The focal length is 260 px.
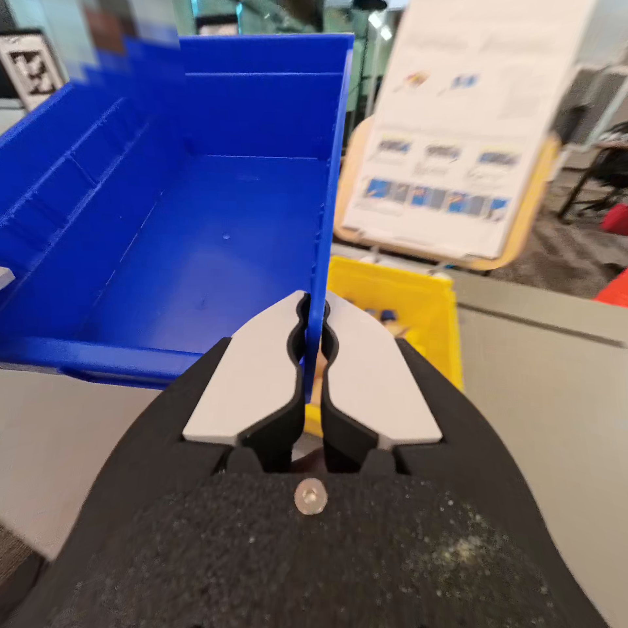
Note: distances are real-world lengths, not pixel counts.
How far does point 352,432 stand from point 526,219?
1.793 feet

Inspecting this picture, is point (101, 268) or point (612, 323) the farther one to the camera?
point (612, 323)

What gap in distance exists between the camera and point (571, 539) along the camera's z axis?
0.259m

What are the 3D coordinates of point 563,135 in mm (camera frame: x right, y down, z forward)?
(1195, -855, 1261)

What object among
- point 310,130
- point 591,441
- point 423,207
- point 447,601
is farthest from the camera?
point 423,207

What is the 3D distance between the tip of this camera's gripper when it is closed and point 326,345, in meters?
0.048

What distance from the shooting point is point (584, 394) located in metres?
0.402

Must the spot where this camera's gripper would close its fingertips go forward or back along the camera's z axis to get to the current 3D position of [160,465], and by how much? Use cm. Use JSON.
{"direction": "back", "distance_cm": 8.6}

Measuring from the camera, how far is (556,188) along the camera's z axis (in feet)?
16.321

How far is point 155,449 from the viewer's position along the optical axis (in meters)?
0.060

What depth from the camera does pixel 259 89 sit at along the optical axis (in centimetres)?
25.4

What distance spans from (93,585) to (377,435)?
5.5 cm

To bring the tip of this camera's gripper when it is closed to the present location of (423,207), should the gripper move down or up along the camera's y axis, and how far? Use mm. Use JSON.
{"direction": "up", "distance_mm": 187}

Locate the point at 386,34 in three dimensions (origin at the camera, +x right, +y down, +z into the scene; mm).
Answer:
(1175, -4519, 4255)

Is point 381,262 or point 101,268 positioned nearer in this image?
point 101,268

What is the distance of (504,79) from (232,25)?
2.867 feet

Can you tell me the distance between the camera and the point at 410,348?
91 mm

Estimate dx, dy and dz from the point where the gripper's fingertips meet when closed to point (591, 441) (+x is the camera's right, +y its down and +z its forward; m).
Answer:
(0.361, 0.176, 0.199)

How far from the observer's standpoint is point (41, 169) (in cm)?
18.3

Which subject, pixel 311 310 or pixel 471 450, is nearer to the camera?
pixel 471 450

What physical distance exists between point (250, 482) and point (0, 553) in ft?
4.056

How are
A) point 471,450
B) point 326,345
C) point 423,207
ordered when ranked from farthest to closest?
1. point 423,207
2. point 326,345
3. point 471,450

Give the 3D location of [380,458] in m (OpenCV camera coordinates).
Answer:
(0.015, 0.032, 0.059)

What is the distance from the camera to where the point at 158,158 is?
276 millimetres

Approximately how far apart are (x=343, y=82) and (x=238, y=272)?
16.6 cm

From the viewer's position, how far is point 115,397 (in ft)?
1.153

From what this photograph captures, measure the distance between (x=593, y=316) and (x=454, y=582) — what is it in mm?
783
